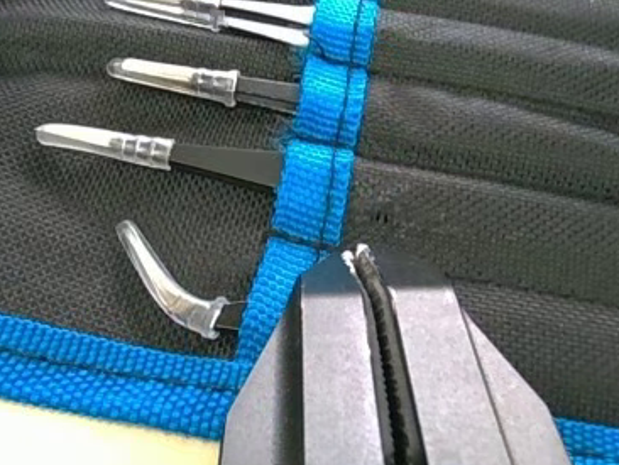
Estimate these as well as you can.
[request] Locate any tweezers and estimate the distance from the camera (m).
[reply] [195, 78], 0.114 metres
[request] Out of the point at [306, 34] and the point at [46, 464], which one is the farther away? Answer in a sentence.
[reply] Of the point at [306, 34] and the point at [46, 464], the more distant from the viewpoint is the point at [306, 34].
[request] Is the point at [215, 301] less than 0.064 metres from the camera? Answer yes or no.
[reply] no
